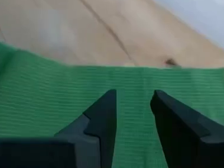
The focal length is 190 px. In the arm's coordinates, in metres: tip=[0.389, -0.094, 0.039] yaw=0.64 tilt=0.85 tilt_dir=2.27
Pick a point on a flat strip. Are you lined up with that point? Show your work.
Flat strip: at (133, 84)
Going straight down, the gripper lands at: (136, 114)
Offset right in the picture ≈ -0.002 m
Offset up in the picture ≈ 0.024 m
Picture right, in the arm's axes = (cos(yaw), sin(yaw)) = (cos(0.64), sin(0.64)) = (0.802, 0.597)
Picture up, in the arm's axes = (-sin(yaw), cos(yaw)) = (-0.597, 0.802)
Move = offset right × picture right + offset up × picture up = -0.002 × (0.802, 0.597) + 0.024 × (-0.597, 0.802) = (-0.016, 0.018) m
New position = tip + move = (0.389, -0.094) + (-0.016, 0.018) = (0.373, -0.076) m
Length of the move = √((-0.016)² + 0.018²) = 0.024 m
Lined up (within 0.02 m)? 0.024 ≥ 0.02, so no
